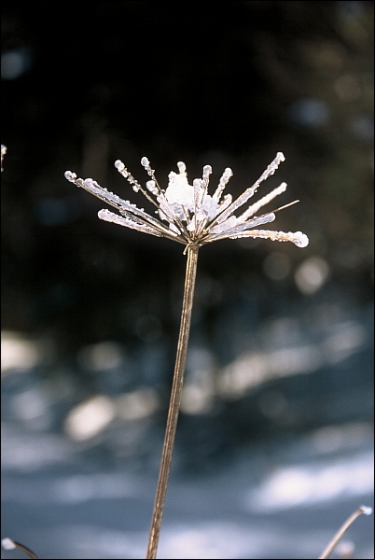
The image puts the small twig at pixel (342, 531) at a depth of 297 mm.
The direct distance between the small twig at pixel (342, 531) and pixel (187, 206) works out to 126 mm.
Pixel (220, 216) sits 264 mm from the camera.
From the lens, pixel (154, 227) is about 267 mm away.
